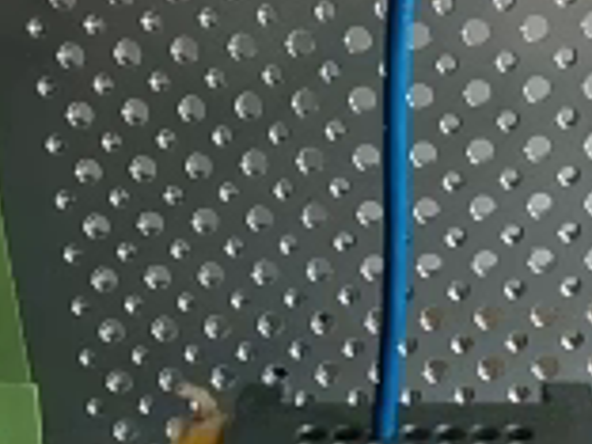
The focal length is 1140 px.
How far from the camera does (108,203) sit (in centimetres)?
42.0

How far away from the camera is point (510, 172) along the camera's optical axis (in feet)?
1.305

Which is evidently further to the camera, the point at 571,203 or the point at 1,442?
the point at 1,442

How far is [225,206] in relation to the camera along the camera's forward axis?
413 millimetres

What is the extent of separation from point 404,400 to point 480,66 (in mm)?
125

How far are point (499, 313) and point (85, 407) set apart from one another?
0.161 m

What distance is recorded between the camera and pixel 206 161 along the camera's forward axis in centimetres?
41.1

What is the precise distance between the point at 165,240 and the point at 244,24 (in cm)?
8.3

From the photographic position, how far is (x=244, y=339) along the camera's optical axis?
0.423 meters

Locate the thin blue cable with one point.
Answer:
(400,165)

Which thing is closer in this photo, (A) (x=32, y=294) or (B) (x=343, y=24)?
(B) (x=343, y=24)

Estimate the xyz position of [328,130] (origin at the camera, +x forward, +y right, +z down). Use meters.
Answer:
(0.400, 0.011, -0.032)

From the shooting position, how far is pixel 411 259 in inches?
15.98

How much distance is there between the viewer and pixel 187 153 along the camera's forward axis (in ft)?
1.348

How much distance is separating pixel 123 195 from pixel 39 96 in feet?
0.144

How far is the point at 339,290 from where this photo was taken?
1.356 feet

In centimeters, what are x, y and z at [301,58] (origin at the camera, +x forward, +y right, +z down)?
(39.7, 0.2, -5.6)
